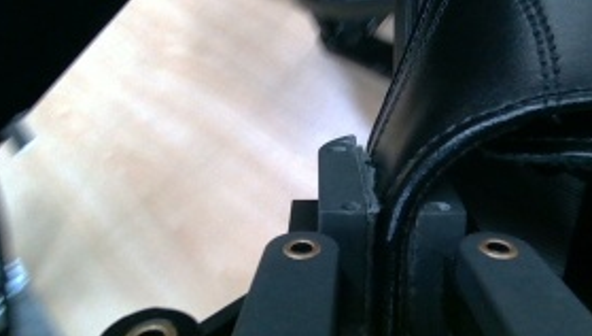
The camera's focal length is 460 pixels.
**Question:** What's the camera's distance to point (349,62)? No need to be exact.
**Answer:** roughly 38 cm

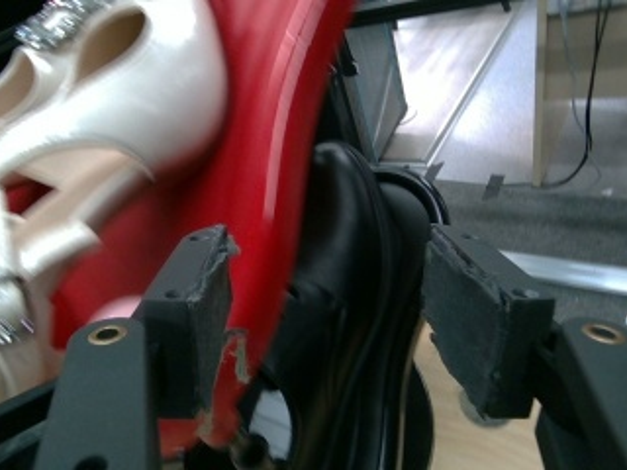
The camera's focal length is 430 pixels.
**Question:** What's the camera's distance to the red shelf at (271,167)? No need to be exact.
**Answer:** roughly 16 cm

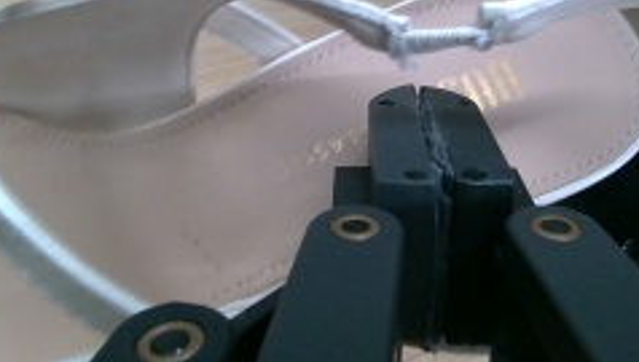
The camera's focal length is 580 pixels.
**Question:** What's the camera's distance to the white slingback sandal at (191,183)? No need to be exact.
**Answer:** roughly 15 cm

